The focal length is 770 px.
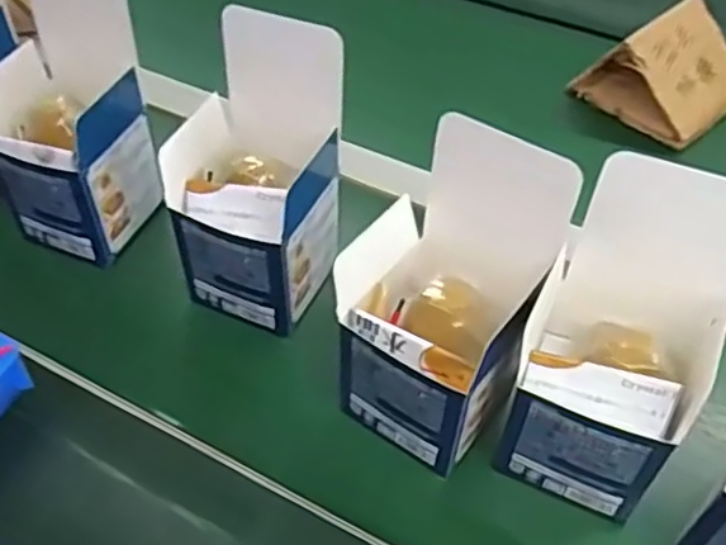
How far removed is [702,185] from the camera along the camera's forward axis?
376 millimetres

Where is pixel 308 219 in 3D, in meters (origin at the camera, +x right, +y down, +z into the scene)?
(-0.035, -0.034, 0.496)

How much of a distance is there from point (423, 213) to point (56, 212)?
0.881 feet

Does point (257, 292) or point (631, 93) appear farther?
point (631, 93)

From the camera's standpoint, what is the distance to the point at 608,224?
0.407 meters

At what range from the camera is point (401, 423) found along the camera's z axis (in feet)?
1.487

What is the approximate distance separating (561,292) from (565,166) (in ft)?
0.291

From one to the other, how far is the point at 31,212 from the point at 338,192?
22.8 centimetres

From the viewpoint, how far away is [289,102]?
479 millimetres

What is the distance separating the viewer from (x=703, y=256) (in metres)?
0.392

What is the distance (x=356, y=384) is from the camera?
46.4 cm

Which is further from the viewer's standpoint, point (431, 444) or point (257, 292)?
point (257, 292)

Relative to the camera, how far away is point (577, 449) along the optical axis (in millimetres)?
411

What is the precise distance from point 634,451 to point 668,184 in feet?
0.441

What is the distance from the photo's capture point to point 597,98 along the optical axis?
0.695 meters

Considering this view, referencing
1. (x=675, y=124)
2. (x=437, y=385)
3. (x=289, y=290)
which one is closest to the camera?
(x=437, y=385)

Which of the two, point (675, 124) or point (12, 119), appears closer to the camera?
point (12, 119)

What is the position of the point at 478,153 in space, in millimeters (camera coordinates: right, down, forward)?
(60, -62, 411)

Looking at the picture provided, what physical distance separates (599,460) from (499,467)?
65 millimetres

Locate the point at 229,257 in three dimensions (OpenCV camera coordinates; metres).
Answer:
(-0.085, -0.009, 0.488)

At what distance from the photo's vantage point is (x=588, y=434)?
0.401 meters

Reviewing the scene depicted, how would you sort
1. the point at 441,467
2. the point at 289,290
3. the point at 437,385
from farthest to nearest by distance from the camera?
the point at 289,290 → the point at 441,467 → the point at 437,385

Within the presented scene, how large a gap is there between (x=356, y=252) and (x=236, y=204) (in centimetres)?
10.7
